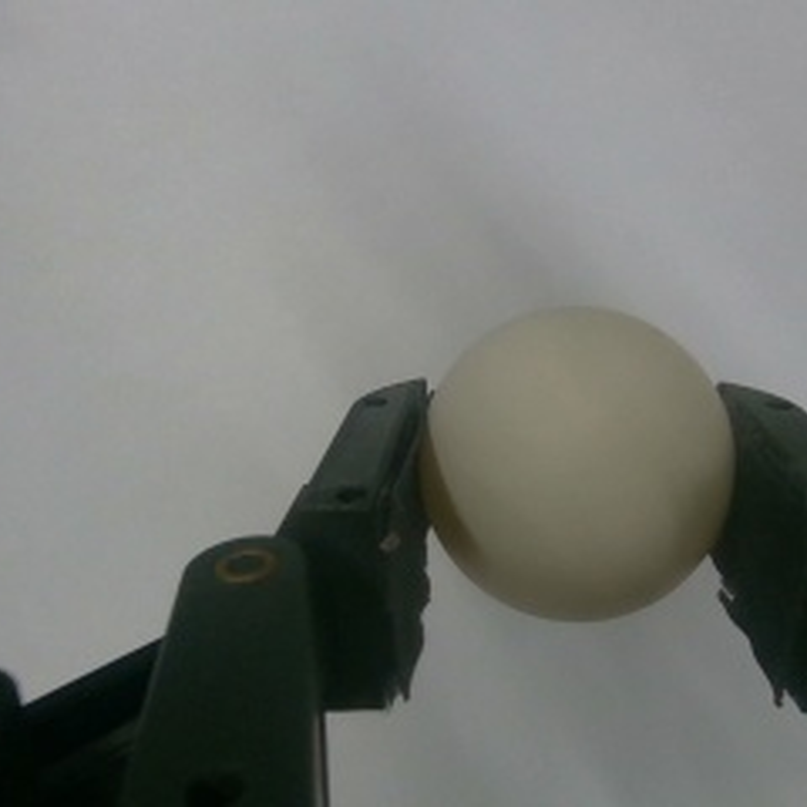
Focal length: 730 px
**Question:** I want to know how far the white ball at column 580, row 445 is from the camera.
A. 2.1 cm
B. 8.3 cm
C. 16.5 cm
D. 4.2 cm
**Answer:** B

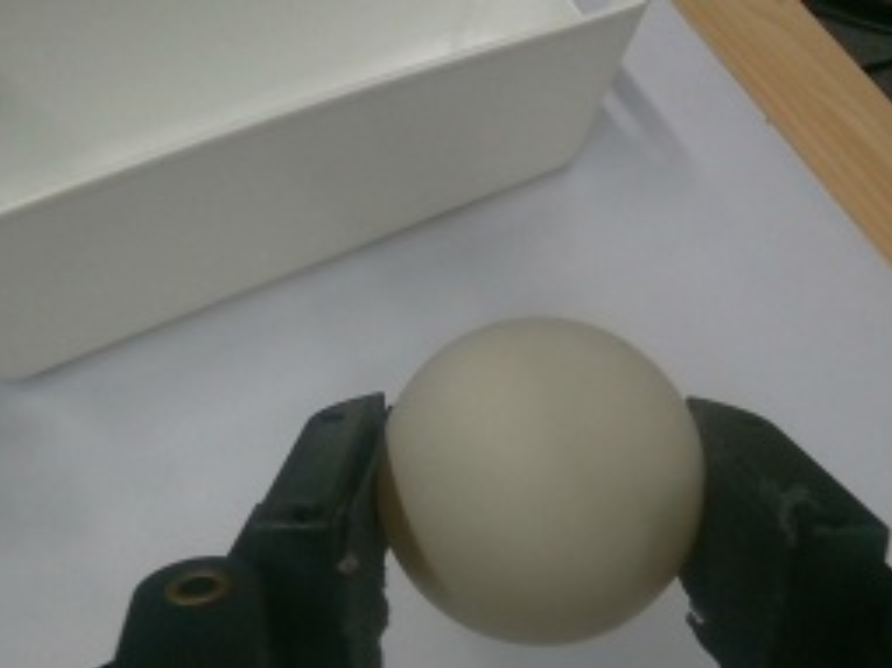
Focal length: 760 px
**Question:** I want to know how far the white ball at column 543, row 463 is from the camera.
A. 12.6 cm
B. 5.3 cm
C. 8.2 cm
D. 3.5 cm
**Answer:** C

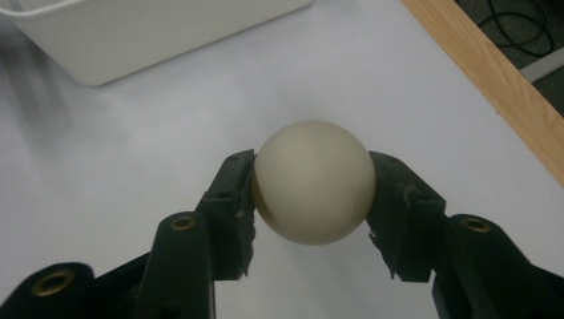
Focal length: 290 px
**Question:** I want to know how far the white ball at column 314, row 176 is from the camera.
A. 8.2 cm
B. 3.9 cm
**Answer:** A

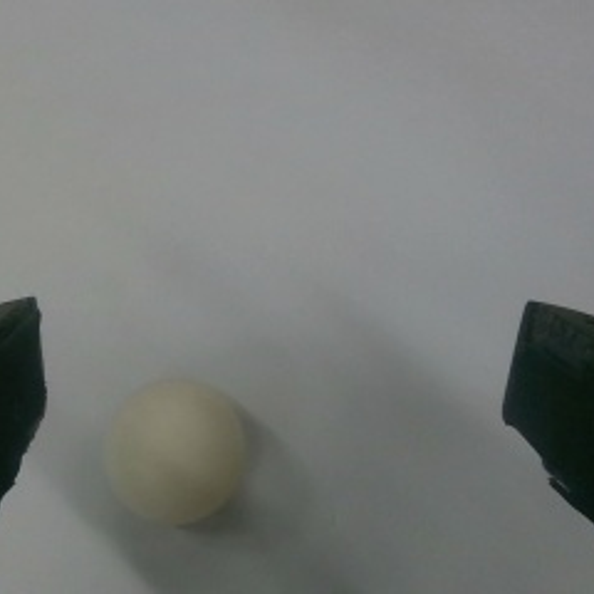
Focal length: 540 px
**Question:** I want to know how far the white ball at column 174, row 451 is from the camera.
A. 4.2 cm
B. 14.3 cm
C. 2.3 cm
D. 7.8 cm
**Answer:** B

